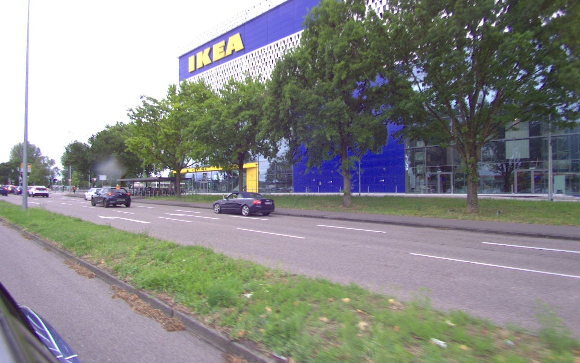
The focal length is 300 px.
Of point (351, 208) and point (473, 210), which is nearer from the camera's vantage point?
point (473, 210)

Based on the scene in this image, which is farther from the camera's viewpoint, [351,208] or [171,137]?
[171,137]

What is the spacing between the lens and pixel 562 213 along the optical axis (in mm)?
15648

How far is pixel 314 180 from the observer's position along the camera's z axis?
4343 centimetres

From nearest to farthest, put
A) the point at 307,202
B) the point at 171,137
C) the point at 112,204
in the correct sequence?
the point at 112,204 → the point at 307,202 → the point at 171,137

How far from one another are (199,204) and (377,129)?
1855cm

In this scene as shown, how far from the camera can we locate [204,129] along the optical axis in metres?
25.7

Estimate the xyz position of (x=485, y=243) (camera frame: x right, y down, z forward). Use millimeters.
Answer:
(5840, 1792, 8803)

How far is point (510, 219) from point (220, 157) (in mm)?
21623

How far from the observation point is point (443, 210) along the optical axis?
18.7 meters

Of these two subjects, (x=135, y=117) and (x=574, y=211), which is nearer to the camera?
(x=574, y=211)

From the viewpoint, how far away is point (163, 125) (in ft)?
119

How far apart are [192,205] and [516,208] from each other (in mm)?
25024

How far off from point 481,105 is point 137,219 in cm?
2063

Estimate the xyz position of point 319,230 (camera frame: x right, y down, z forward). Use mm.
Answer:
(1275, 1819, 11352)

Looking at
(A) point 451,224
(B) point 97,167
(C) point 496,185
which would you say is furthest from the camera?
(B) point 97,167

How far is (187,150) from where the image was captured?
34357mm

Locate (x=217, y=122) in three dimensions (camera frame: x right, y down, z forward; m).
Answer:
(-5.65, -4.70, 24.98)

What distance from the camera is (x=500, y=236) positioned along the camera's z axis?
10.7m

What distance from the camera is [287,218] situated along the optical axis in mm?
17153

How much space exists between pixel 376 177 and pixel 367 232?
27996 millimetres

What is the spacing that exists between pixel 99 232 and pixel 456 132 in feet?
65.1

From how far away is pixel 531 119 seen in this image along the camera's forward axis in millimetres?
17488
